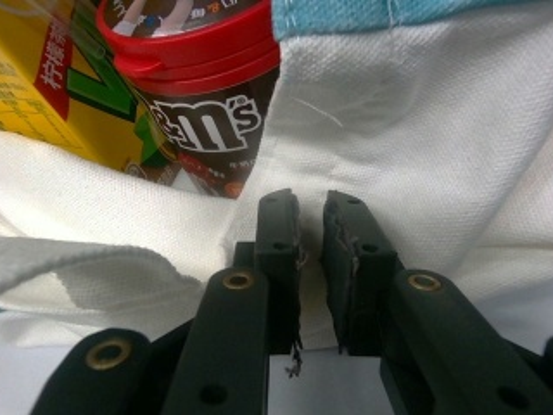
| more distant: the spot at pixel x=455, y=128 or the yellow VLT drink carton at x=0, y=70 | The yellow VLT drink carton at x=0, y=70 |
| the spot at pixel x=460, y=37 z-depth | 61 millimeters |
| measured distance the spot at pixel x=33, y=175 to the yellow VLT drink carton at x=0, y=70 | 33 millimeters |
| the spot at pixel x=460, y=37–the white cloth tote bag at x=439, y=130 distance | 26 millimeters |
| the white cloth tote bag at x=439, y=130 depth (from camera) | 84 millimeters |
| the spot at pixel x=11, y=383 range from camera | 127 millimeters |
